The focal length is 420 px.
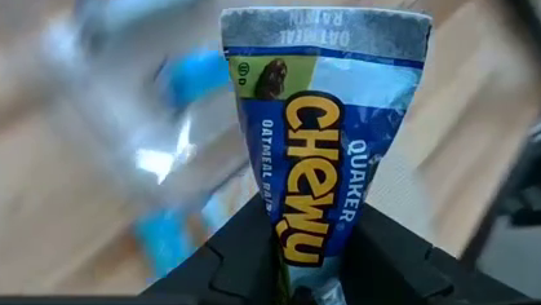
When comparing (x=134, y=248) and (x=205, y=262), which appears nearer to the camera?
(x=205, y=262)

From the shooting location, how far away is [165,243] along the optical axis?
27.5 centimetres

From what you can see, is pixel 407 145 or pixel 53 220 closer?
pixel 53 220

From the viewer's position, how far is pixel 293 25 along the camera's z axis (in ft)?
0.25

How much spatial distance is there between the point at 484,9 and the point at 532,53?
12.5cm

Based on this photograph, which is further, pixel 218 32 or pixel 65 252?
pixel 218 32

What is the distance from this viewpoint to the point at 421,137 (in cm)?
45.0

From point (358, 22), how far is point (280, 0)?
0.33 m

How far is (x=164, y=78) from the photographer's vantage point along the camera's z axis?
0.30 meters

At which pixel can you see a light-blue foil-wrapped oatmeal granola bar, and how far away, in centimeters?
(319,151), 7.9 centimeters

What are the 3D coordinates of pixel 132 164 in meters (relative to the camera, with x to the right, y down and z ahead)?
(-0.092, 0.008, 0.280)

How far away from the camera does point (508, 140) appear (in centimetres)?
54.4

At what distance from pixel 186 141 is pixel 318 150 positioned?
235 millimetres

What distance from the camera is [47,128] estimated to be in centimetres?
25.6

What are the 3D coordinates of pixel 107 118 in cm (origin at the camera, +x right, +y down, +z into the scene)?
(-10.8, -2.3, 27.7)

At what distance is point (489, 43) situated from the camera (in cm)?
56.8

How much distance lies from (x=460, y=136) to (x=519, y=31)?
262mm

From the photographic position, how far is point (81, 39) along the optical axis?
0.907 feet
